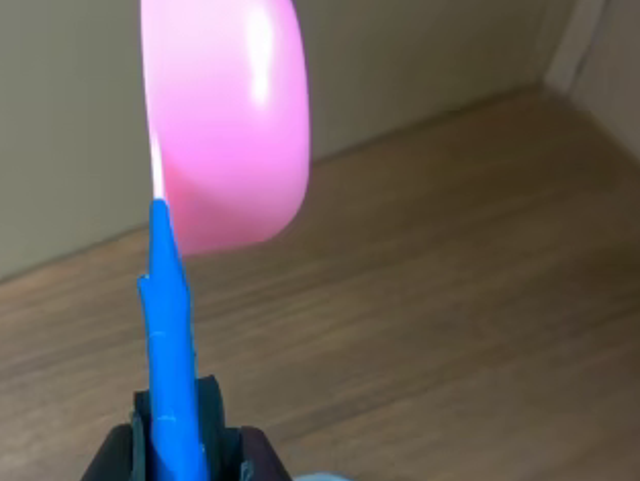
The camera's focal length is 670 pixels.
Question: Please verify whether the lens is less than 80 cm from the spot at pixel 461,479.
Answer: yes

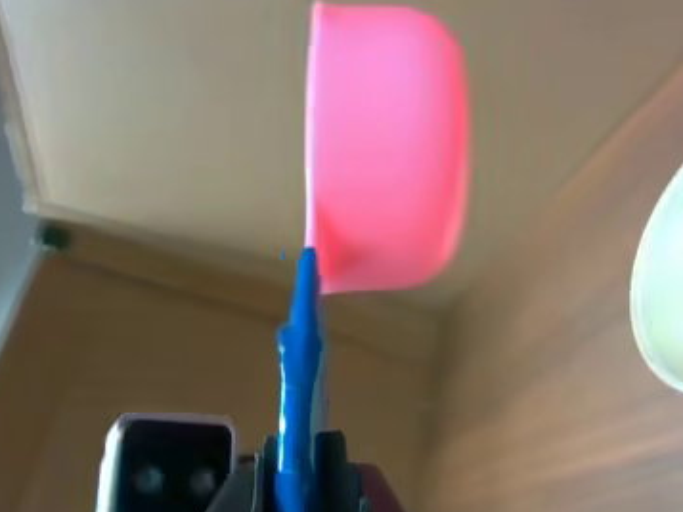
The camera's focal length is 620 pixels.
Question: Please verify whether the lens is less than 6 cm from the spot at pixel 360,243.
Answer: no

